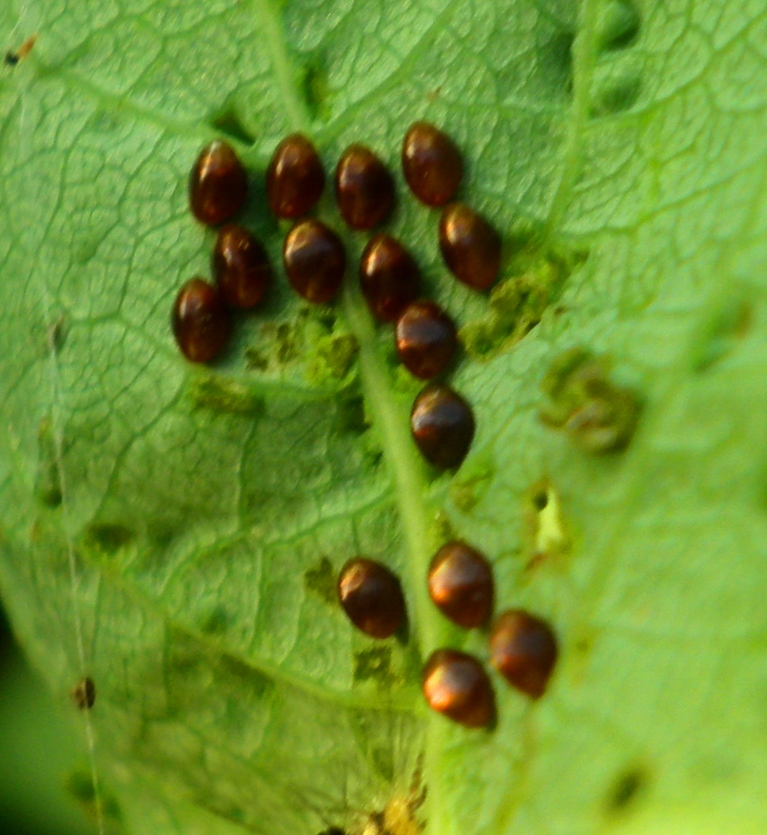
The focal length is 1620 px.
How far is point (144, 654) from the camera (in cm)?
2.9
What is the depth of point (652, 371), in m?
0.026
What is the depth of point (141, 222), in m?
0.028
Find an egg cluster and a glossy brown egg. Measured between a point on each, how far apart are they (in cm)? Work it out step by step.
Egg cluster: pixel (415, 350), depth ≈ 2.7 cm
Glossy brown egg: pixel (523, 651), depth ≈ 2.6 cm
Difference in the image plane ≈ 0.5 cm
Depth difference = 2.7 - 2.6 = 0.1 cm
Distance = √(difference in the image plane² + depth difference²) = √(0.5² + 0.1²) = 0.5 cm
